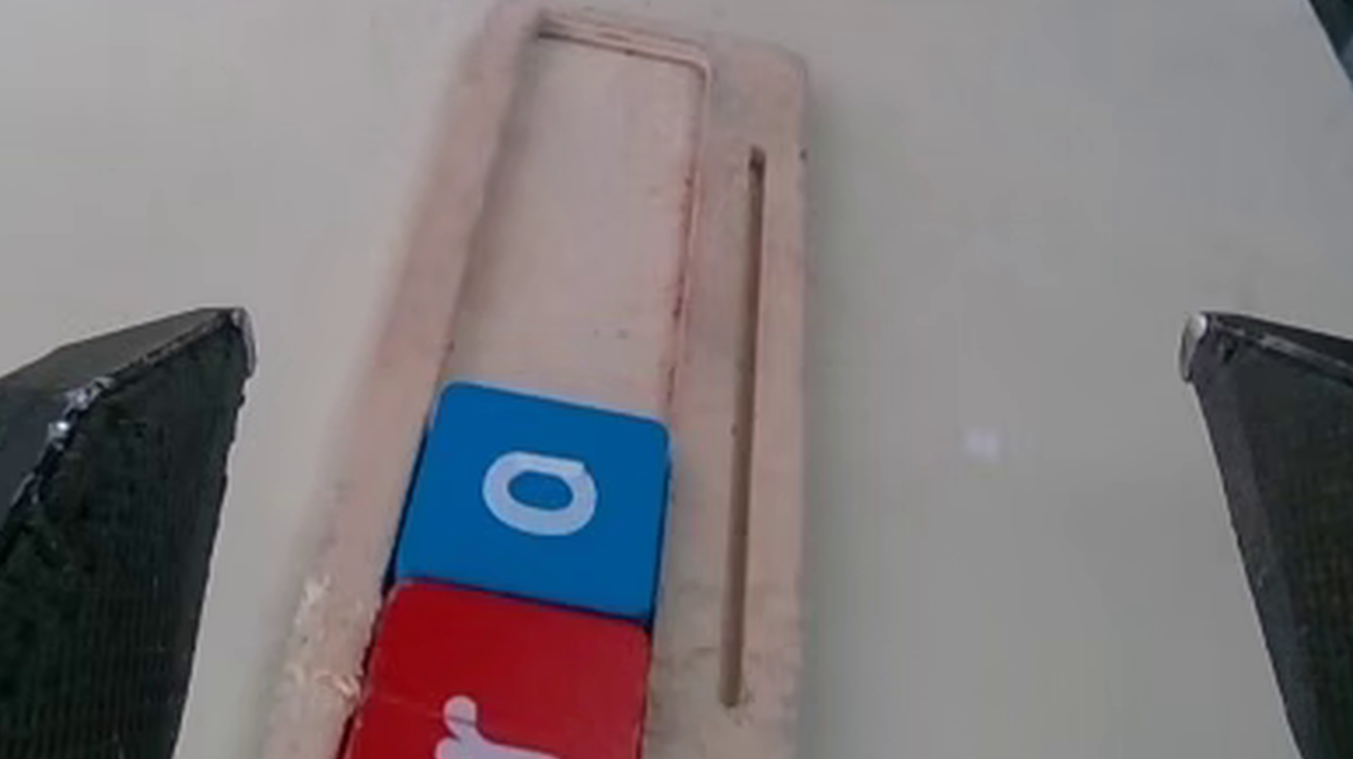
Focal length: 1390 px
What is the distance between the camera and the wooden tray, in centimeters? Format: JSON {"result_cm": 22.1}
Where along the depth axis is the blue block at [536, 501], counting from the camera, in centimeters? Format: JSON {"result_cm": 18.0}
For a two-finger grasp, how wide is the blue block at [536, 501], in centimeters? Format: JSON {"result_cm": 3.2}
